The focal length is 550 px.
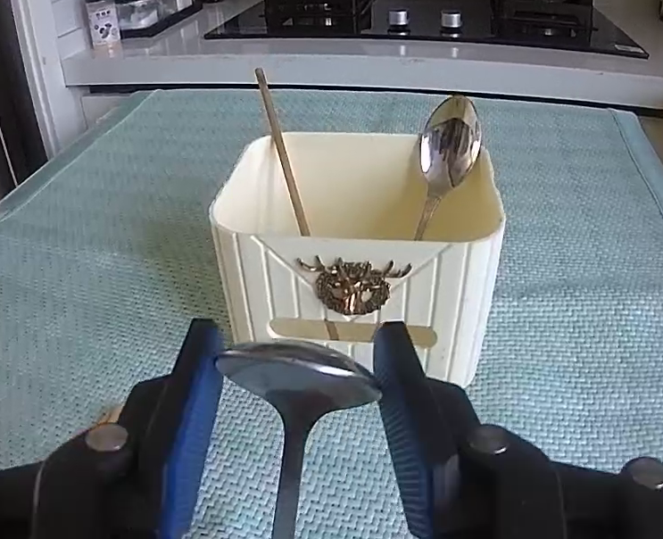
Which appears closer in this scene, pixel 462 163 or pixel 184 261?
pixel 462 163

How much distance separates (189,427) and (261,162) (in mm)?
292

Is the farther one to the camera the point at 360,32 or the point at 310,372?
the point at 360,32

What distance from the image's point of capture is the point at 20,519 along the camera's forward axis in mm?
66

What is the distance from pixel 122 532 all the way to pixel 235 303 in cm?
25.1

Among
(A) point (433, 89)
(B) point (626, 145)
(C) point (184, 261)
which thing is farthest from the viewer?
(A) point (433, 89)

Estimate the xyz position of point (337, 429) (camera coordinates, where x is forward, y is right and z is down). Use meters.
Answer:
(0.327, 0.005, 0.099)

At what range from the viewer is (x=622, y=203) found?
1.683ft

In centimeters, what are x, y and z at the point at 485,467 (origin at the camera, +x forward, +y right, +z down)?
(7.7, 2.3, 3.0)

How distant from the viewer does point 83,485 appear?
6.9 centimetres

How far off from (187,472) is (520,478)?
2.04 inches

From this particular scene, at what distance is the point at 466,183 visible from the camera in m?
0.346

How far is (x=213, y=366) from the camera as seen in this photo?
4.35 inches

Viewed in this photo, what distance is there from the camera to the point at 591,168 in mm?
572

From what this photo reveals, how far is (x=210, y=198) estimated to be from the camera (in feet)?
1.814

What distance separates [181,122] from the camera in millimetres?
716

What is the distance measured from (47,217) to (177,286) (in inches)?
8.29

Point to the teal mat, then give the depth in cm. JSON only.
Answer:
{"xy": [616, 330], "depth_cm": 37.3}

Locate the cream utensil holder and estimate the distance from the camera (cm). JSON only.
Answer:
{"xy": [357, 275], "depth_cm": 28.4}

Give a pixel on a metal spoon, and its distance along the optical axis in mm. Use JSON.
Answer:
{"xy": [294, 378], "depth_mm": 115}
